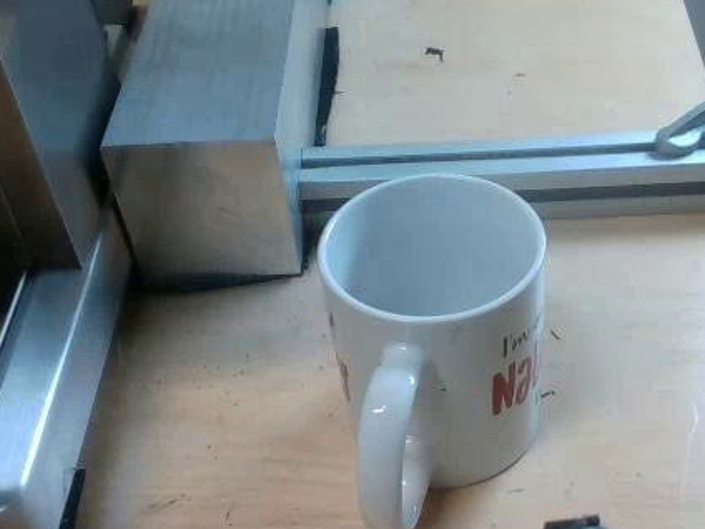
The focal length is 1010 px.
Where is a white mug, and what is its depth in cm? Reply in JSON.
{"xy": [434, 341], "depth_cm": 33.9}
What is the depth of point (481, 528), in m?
0.390
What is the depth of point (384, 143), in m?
0.564
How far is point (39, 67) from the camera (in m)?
0.398
